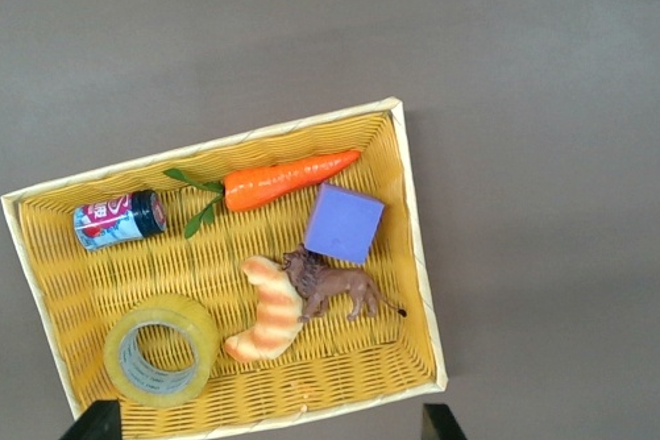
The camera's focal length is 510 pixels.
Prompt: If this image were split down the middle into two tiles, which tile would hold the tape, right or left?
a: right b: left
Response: b

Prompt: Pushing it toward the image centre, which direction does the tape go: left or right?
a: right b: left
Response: a

